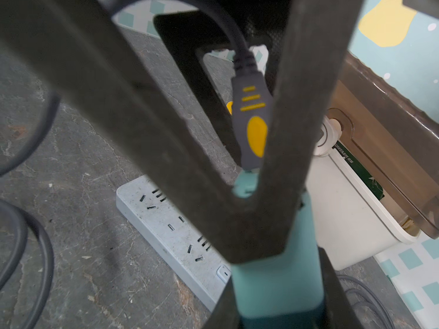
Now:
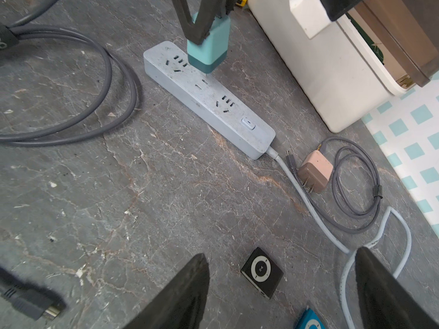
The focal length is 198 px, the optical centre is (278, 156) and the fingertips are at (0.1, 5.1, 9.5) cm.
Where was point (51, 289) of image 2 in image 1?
out of view
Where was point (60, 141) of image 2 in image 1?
out of view
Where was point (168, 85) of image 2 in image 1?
[136, 223]
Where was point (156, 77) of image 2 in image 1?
[125, 213]
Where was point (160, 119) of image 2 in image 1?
[111, 270]
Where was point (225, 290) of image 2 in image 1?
out of view
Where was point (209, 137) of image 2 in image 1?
[171, 294]
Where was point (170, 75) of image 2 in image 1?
[140, 214]
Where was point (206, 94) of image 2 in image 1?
[178, 236]
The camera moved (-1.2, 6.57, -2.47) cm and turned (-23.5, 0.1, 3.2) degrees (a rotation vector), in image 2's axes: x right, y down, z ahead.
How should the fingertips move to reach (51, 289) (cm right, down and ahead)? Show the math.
In image 1: out of view, so can't triangulate
Depth ≈ 14.4 cm
Right of the camera ≈ -16.5 cm
Down from the camera ≈ 9.0 cm
From the fingertips = (right, down, depth) - fingertips = (-16.5, 9.0, 14.4) - (0.1, 5.1, 9.5) = (-16.6, 3.9, 4.9) cm
Between the fingers? no
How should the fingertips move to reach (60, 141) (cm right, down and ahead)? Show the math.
In image 1: out of view, so can't triangulate
Depth ≈ 17.6 cm
Right of the camera = (x - centre x) * depth / focal length = (60 - 278) * 17.6 / 198 = -19.4 cm
Down from the camera = (y - centre y) * depth / focal length = (141 - 156) * 17.6 / 198 = -1.3 cm
From the fingertips = (right, down, depth) - fingertips = (-19.4, -1.3, 17.6) - (0.1, 5.1, 9.5) = (-19.5, -6.4, 8.1) cm
Between the fingers? no
